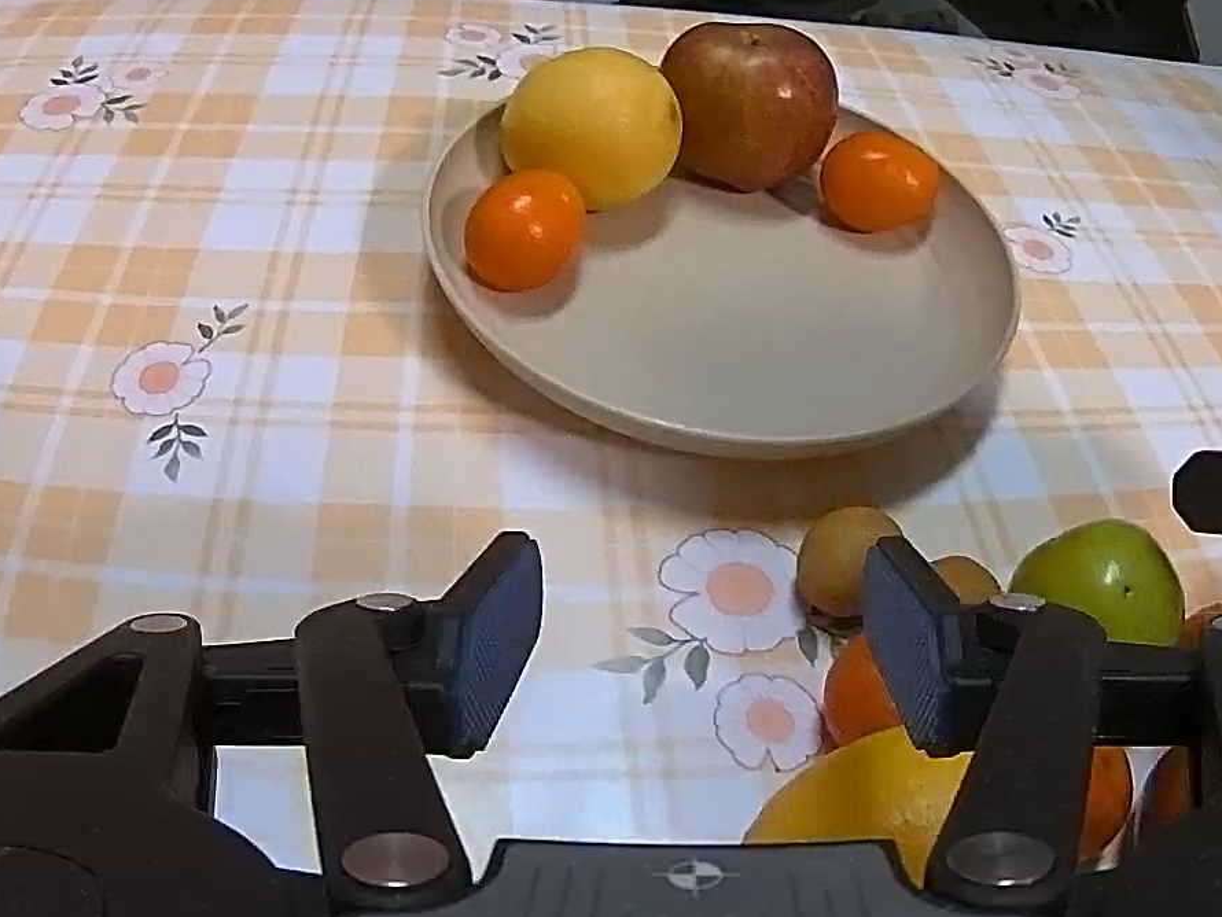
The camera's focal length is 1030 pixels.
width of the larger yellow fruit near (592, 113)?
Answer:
5.8 cm or so.
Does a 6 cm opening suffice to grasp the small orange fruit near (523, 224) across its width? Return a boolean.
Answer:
True
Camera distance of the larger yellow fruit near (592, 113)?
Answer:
Close to 32.7 cm.
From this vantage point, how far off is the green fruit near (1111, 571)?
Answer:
The green fruit near (1111, 571) sits about 22.9 cm away.
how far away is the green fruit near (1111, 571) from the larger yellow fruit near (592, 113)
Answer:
About 20.9 cm.
